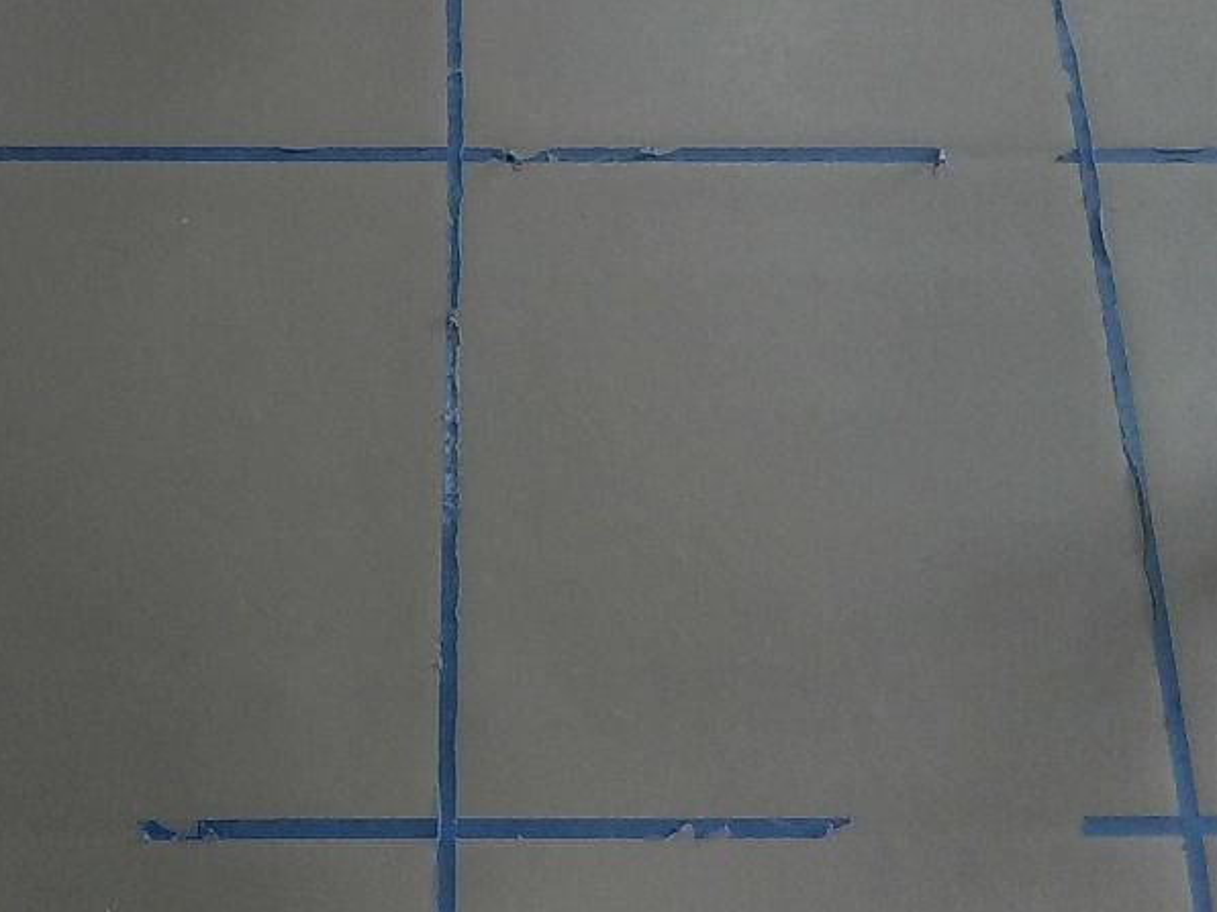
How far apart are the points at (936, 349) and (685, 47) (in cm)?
25.3
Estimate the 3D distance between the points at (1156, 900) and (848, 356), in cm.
33.3
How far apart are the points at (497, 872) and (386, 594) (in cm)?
15.9
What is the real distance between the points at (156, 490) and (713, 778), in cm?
35.3
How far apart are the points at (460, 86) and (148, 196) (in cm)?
21.1
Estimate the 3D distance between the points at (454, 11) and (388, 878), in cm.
53.3
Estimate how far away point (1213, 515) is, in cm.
81.9
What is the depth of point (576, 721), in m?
0.774
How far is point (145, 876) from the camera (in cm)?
74.4
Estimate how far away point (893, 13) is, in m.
0.935
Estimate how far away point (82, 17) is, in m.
0.931
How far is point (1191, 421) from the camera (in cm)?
83.6
